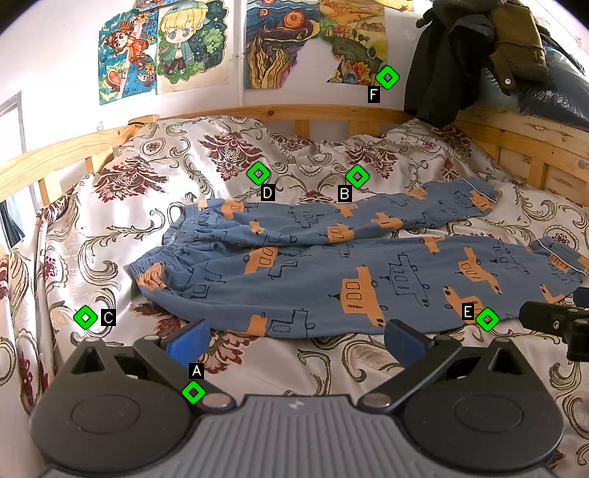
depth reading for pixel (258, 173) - 56.8 centimeters
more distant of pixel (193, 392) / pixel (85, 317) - pixel (85, 317)
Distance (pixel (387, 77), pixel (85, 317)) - 110.8 centimeters
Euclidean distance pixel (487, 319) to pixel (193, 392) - 29.6 centimeters
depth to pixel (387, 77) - 83.0 centimeters
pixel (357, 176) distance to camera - 60.5 centimeters
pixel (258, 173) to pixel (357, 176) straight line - 22.8 centimeters
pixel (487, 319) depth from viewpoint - 23.8 centimeters
